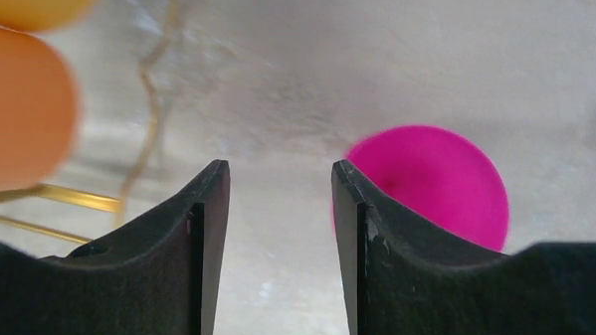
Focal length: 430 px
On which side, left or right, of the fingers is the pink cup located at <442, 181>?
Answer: right
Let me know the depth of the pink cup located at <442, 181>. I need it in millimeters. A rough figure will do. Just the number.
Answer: 215
